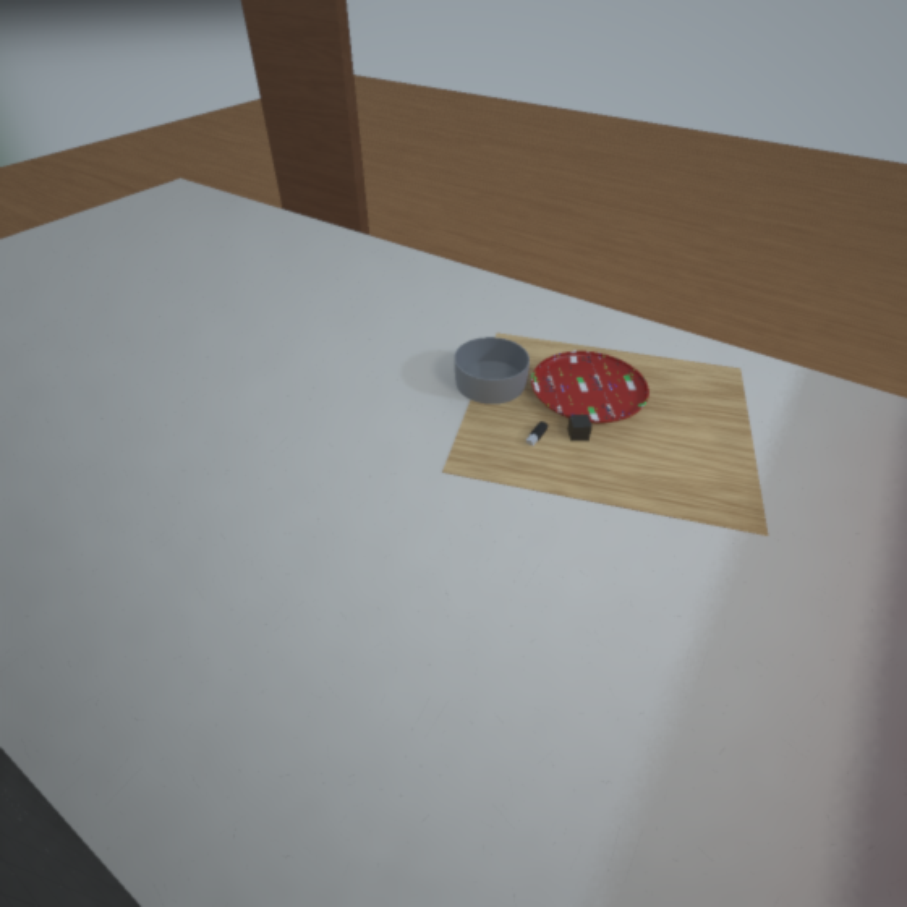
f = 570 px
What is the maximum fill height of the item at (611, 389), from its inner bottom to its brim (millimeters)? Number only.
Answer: 12
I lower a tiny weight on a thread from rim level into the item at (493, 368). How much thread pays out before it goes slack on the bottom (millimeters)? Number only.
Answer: 44
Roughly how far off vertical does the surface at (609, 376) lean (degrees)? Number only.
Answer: 89
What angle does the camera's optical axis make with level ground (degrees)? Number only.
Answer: 44
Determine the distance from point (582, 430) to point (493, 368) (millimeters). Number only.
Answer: 210
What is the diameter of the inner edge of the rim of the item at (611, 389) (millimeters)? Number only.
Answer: 178
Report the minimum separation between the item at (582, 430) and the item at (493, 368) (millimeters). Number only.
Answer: 99
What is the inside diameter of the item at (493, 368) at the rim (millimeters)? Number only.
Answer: 114
